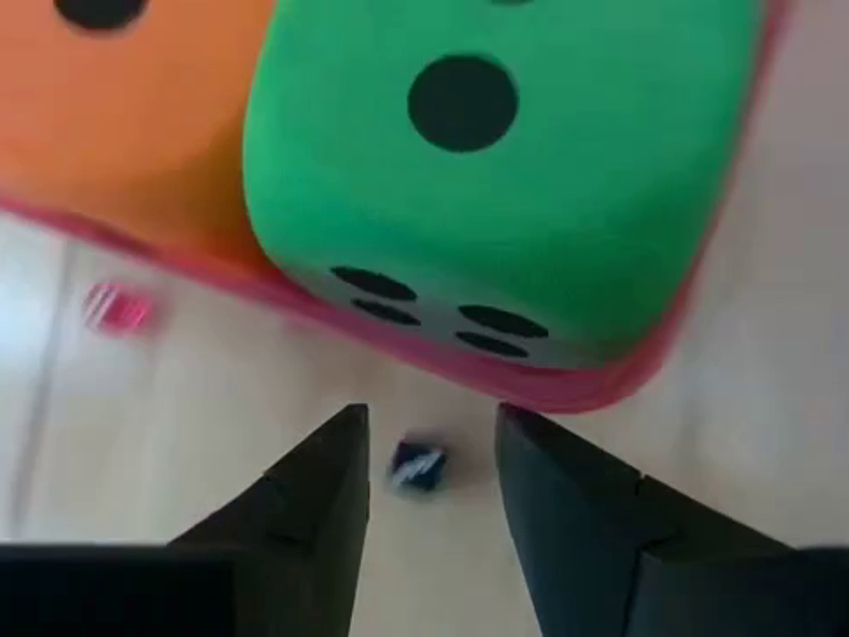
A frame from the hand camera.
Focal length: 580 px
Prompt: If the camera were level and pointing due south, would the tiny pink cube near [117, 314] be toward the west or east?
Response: east

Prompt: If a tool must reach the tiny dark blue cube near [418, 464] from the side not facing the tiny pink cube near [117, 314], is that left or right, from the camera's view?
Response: right

